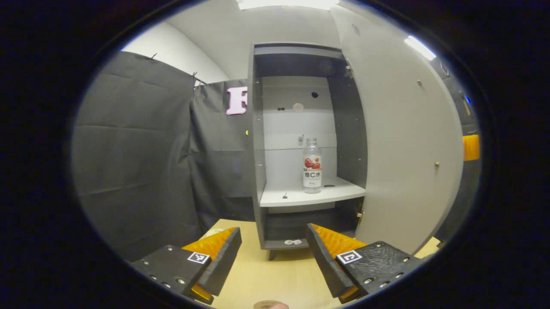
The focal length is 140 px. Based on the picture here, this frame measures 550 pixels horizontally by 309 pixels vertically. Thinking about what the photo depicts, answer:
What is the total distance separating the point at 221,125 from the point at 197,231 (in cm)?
105.1

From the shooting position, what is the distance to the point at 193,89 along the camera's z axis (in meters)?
1.023

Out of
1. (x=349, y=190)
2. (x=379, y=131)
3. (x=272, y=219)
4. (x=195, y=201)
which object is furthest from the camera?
(x=195, y=201)

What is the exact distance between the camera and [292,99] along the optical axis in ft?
2.154

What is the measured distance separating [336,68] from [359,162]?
51.5cm

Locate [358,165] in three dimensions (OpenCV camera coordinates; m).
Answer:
(0.331, 0.041, 0.468)

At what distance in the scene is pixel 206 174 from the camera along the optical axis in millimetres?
1002

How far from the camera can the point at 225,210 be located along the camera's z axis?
100.4 centimetres

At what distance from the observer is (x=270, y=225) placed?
0.568m

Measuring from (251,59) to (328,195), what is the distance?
1.923 feet

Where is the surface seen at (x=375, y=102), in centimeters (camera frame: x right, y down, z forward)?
(32.0, -19.3, 31.2)

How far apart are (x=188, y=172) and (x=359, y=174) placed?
114.2 centimetres

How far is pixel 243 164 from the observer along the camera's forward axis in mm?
1022

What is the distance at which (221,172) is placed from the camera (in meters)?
1.009

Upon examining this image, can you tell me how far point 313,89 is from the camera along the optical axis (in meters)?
0.648

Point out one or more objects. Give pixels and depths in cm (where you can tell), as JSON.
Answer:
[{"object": "coaster", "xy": [269, 304]}, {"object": "wooden table", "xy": [266, 279]}, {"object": "cabinet", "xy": [258, 141]}, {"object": "white shelf", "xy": [300, 196], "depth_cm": 45.1}, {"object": "bottle", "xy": [312, 165], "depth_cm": 44.3}]

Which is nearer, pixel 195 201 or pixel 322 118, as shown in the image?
pixel 322 118
